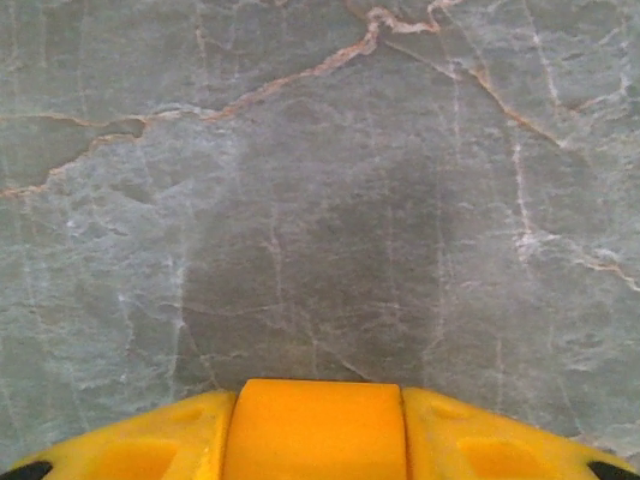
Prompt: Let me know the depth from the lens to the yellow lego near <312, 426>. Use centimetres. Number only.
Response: 8.1

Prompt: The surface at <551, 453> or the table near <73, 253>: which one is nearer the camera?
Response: surface at <551, 453>

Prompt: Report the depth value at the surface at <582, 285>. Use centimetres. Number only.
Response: 9.1

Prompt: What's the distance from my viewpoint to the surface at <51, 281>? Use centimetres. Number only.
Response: 10.5

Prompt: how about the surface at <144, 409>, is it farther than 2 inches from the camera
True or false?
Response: true

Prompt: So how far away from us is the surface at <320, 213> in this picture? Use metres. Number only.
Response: 0.097

